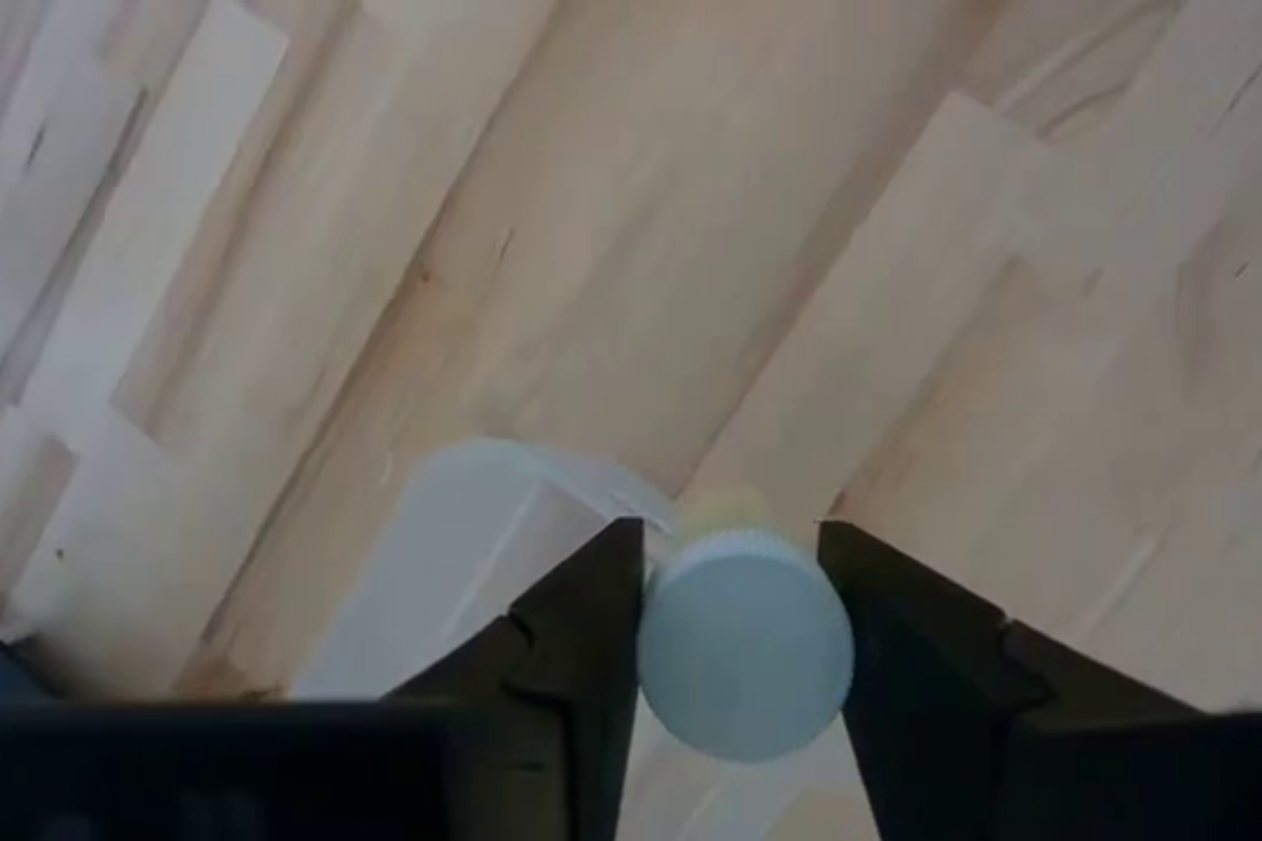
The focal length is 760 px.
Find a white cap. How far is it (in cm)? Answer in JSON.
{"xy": [746, 634], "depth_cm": 8.9}
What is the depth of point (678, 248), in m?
0.276
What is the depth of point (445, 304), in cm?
29.5
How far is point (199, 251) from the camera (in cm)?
31.6
